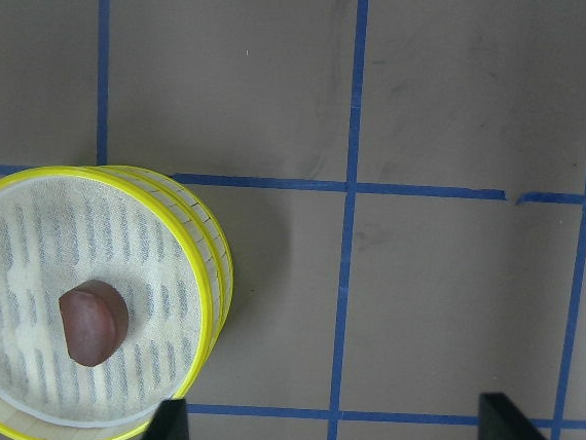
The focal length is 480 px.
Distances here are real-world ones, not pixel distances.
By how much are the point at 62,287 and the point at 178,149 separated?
0.16m

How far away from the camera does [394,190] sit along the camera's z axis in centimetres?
46.5

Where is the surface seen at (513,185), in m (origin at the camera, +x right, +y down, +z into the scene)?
(0.216, -0.034, 0.464)

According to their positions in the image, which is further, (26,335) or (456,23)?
(456,23)

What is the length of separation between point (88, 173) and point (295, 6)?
24.5 cm

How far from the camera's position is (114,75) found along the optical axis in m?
0.45

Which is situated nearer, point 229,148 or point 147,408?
point 147,408

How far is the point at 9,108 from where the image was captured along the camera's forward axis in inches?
17.98

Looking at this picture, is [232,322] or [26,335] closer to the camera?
[26,335]

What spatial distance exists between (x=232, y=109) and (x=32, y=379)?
0.30 m

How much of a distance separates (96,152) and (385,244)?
0.969 feet

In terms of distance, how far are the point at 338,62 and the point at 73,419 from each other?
15.57 inches

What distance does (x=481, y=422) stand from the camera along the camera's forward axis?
0.14 meters

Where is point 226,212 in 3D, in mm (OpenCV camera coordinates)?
(-65, -8, 468)

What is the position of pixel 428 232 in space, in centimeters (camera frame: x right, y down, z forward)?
(13.4, 1.3, 47.0)

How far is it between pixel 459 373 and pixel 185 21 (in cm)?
44.1

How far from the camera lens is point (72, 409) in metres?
0.40

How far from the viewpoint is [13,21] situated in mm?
447

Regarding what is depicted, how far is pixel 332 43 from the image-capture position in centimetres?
44.9

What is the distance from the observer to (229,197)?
46.6 centimetres

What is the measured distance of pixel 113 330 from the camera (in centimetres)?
36.4
